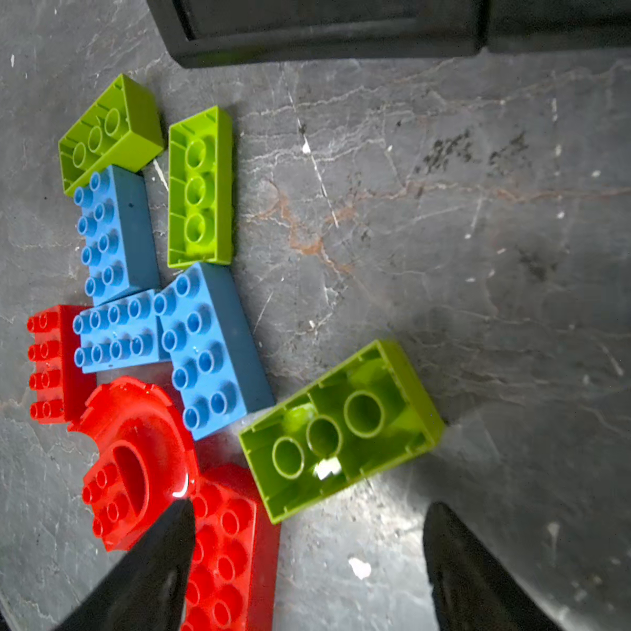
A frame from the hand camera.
Input: In a copy of this image mirrored top-to-bottom, is the small red plastic brick at [235, 557] to the left or right of the green brick at [365, 417]?
Output: Left.
Input: From the camera's spot, on which side of the small red plastic brick at [235, 557] should I tell someone to look for the green brick at [365, 417], left or right?
Output: Right.
Input: Plotting raw top-origin pixel (x, y) centers on a standard y-up chart, which point sits nearer the chart's bottom, the small red plastic brick at [235, 557] or the green brick at [365, 417]?
Output: The green brick.
